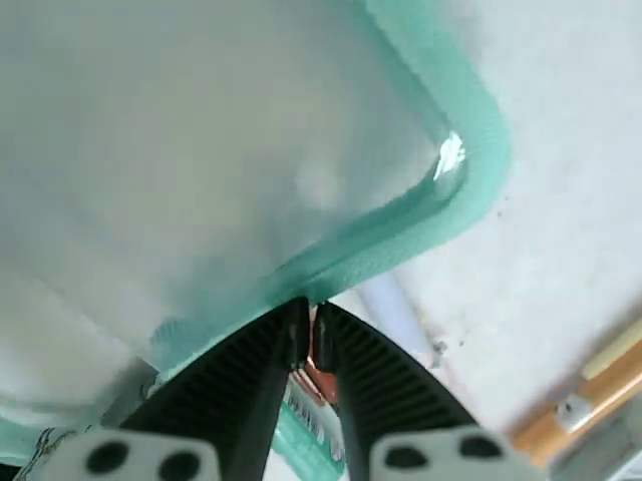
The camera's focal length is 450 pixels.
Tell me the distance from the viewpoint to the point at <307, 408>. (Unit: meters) 0.149m
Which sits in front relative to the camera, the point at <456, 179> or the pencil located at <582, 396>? The point at <456, 179>
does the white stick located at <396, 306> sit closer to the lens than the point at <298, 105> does No
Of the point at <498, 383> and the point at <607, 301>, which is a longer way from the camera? The point at <498, 383>
